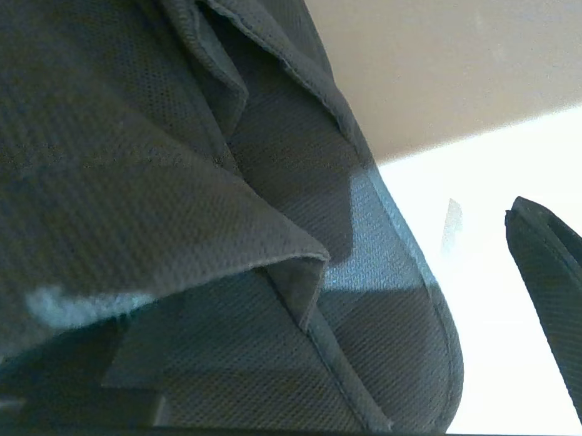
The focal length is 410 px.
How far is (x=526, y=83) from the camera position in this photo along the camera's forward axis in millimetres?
207

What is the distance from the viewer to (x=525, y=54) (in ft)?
0.684

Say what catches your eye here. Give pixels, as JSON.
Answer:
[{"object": "shoe shelf", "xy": [547, 150]}, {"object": "slippers", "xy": [173, 212]}]

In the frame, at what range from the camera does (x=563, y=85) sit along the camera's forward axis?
211mm

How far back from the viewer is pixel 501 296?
242 mm

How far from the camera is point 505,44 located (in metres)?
0.206
